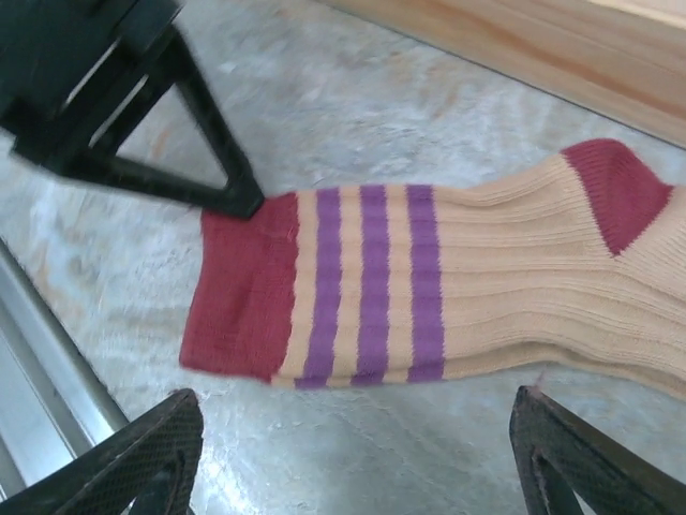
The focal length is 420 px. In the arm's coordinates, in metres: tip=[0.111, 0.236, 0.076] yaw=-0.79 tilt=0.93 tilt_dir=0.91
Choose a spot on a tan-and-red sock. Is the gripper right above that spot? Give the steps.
Tan-and-red sock: pixel (360, 284)
Going straight down, the gripper lands at: (389, 434)
Offset right in the picture ≈ -0.009 m
Offset up in the picture ≈ 0.059 m
Picture right, in the arm's axes = (cos(yaw), sin(yaw)) = (cos(-0.79), sin(-0.79)) = (0.704, -0.710)
Picture up, in the arm's axes = (-sin(yaw), cos(yaw)) = (0.710, 0.704)
Move = offset right × picture right + offset up × picture up = -0.009 × (0.704, -0.710) + 0.059 × (0.710, 0.704) = (0.036, 0.048) m
Target = tip + move = (0.111, 0.236) + (0.036, 0.048) = (0.147, 0.284) m
Length of the move = √(0.036² + 0.048²) = 0.060 m
Lined up (within 0.02 m)? 0.060 ≥ 0.02, so no
